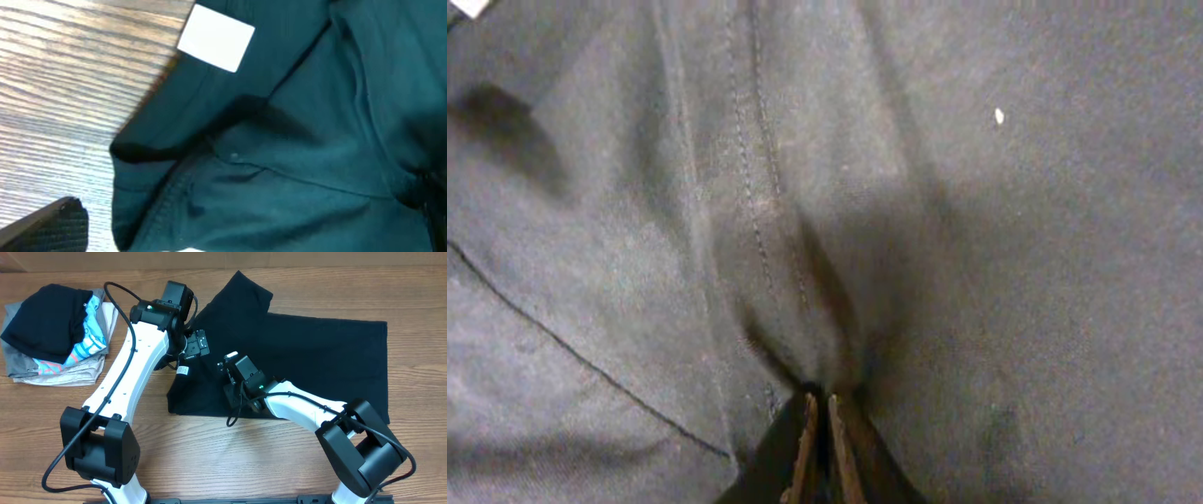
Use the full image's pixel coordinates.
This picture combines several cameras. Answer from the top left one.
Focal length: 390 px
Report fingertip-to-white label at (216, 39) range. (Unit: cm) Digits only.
13.8

